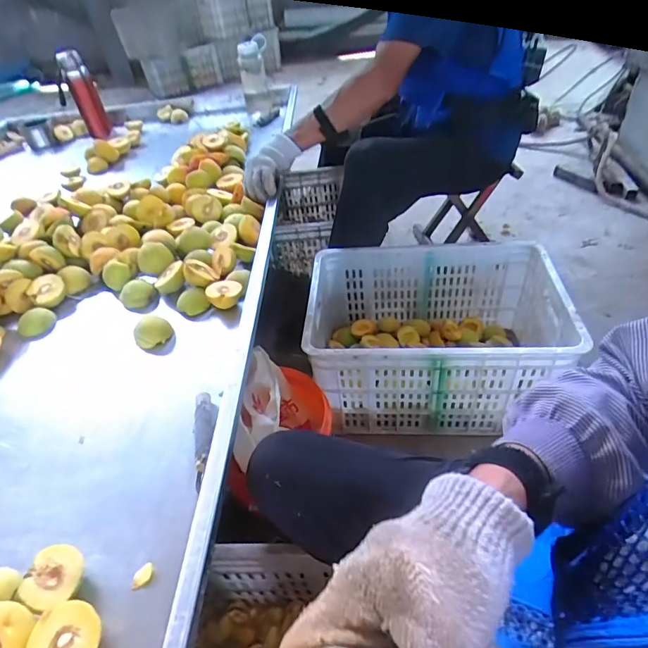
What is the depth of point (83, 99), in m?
1.358
